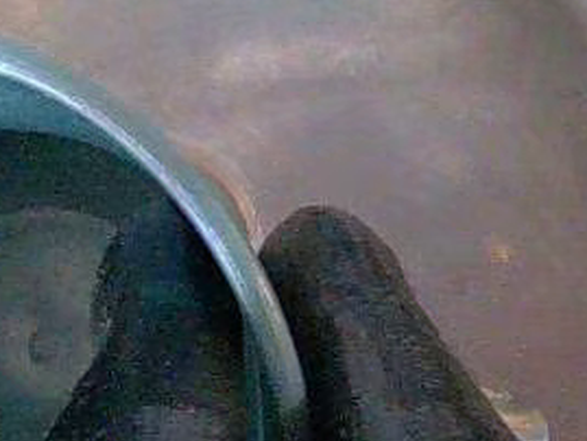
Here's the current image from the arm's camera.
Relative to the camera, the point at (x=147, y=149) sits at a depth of 6 cm.
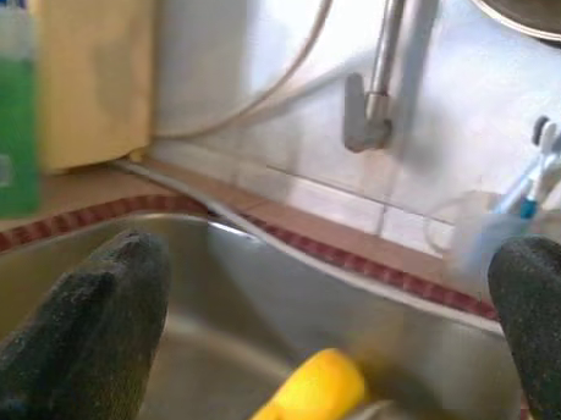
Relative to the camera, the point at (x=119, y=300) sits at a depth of 8 cm.
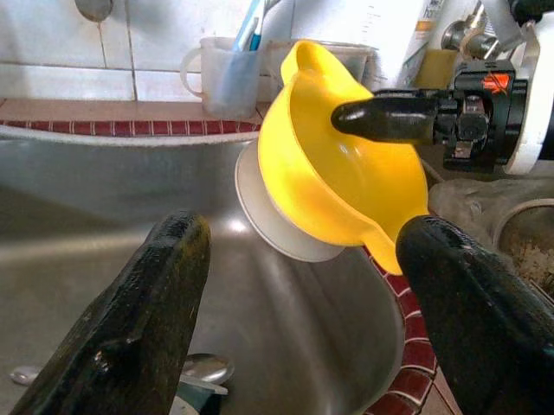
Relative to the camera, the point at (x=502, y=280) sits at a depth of 7 cm.
